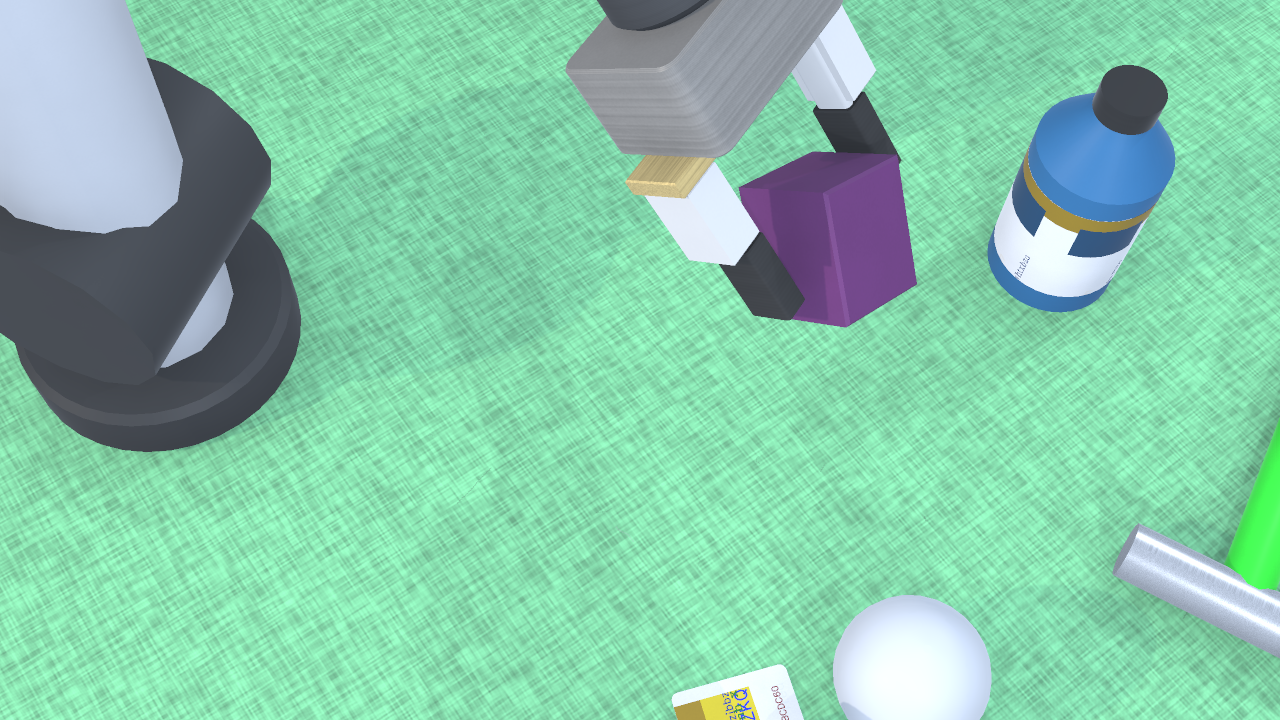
farther from viewpoint the ball at (911, 663) vs the block at (837, 231) ... the ball
which farther the surface at (145, 29) or the bottle at (1083, 192) ... the surface at (145, 29)
measured depth of the surface at (266, 394) ... 0.699 m
greater camera distance (the surface at (1252, 547), the surface at (808, 129)) ... the surface at (808, 129)
camera-to-surface at (228, 659) distance ... 0.643 m
